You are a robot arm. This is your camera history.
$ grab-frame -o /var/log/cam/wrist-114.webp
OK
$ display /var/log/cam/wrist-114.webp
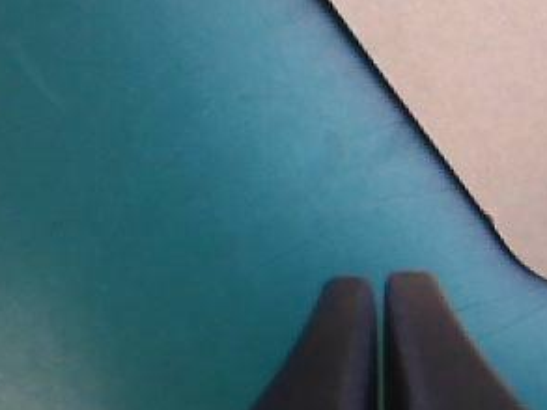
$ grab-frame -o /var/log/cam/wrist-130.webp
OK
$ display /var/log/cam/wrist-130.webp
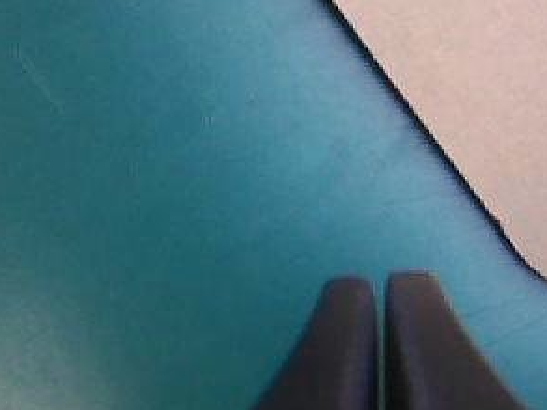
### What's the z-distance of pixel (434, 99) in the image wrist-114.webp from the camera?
199 mm

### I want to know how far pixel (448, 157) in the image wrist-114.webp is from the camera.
198 mm

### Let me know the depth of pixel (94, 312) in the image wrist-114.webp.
203 mm

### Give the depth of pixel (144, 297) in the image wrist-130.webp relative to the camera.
202 mm

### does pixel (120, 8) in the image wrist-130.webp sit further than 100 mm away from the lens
Yes

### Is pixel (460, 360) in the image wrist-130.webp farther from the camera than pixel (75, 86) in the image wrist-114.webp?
No

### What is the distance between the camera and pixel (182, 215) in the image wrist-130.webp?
203 mm

